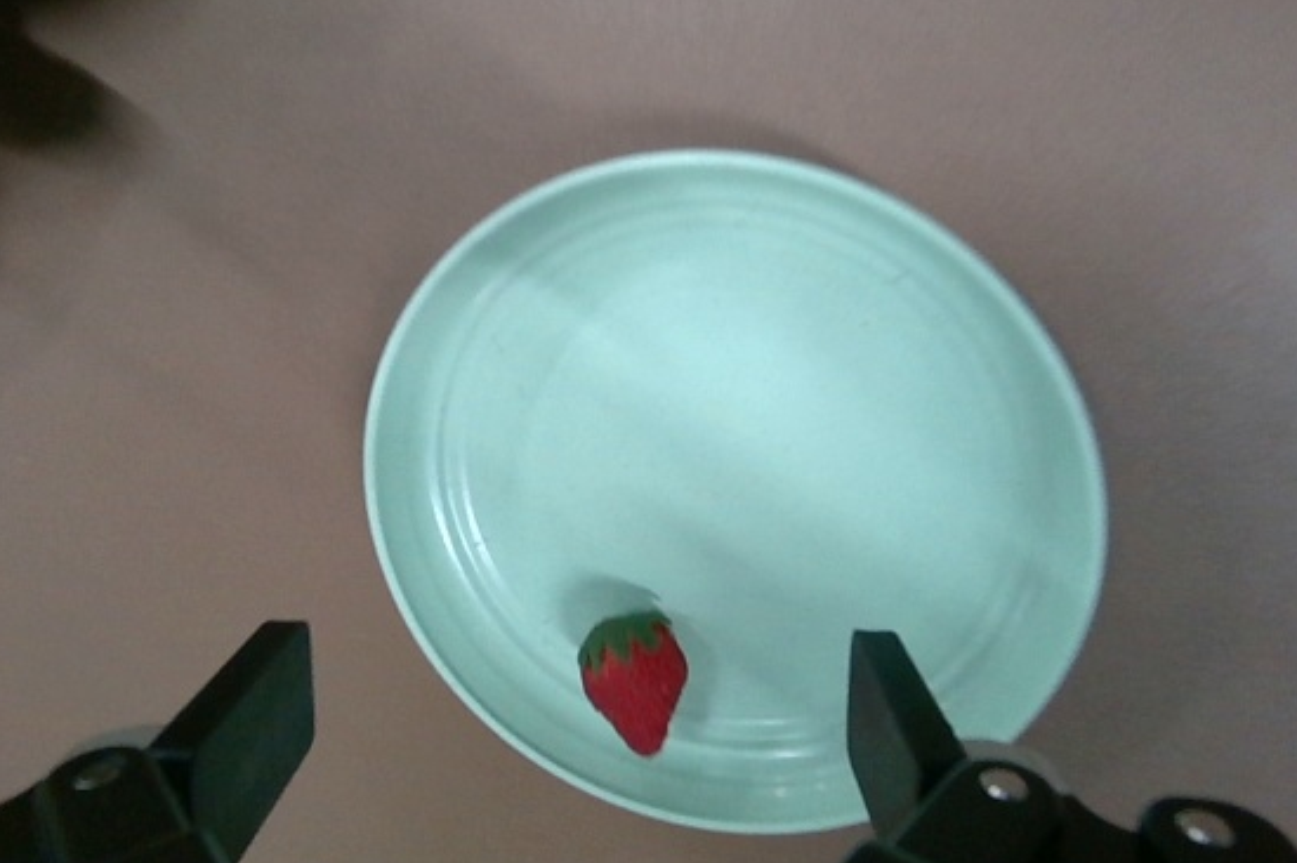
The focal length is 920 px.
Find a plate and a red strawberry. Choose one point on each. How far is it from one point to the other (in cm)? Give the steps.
Plate: at (708, 385), depth ≈ 25.7 cm
Red strawberry: at (635, 668), depth ≈ 26.9 cm
Difference across the image ≈ 8.7 cm
Depth difference = 26.9 - 25.7 = 1.2 cm
Distance = √(difference across the image² + depth difference²) = √(8.7² + 1.2²) = 8.8 cm
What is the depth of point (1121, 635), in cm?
25.5
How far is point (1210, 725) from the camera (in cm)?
25.6
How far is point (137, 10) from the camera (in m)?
0.269
